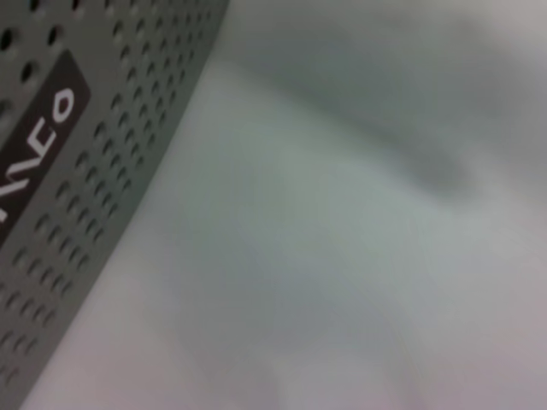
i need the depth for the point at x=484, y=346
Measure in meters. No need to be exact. Approx. 0.21 m.
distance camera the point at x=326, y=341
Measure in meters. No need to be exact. Approx. 0.21 m.
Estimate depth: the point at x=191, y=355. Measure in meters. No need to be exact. Approx. 0.20 m.
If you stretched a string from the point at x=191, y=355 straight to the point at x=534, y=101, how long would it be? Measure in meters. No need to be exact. Approx. 0.21 m.
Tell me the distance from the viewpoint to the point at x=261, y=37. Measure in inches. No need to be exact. Approx. 10 in.
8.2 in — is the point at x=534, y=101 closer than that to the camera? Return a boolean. False
